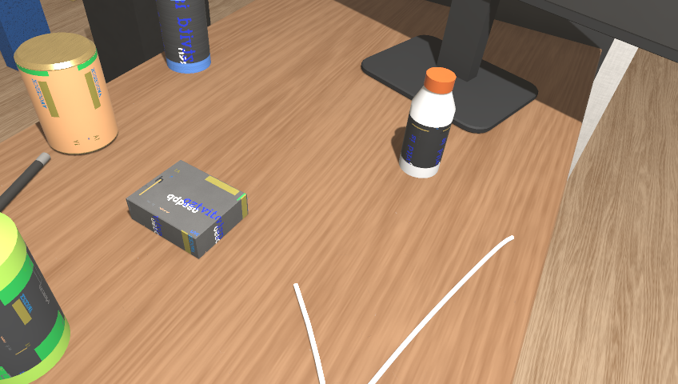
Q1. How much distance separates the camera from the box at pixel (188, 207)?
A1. 459 mm

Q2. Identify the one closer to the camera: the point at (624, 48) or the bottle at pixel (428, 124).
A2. the bottle at pixel (428, 124)

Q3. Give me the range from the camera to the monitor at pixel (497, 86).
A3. 705 mm

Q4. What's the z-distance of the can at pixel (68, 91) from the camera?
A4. 488 mm

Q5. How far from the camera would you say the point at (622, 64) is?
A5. 1523 mm

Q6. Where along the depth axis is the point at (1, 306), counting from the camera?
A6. 307 mm

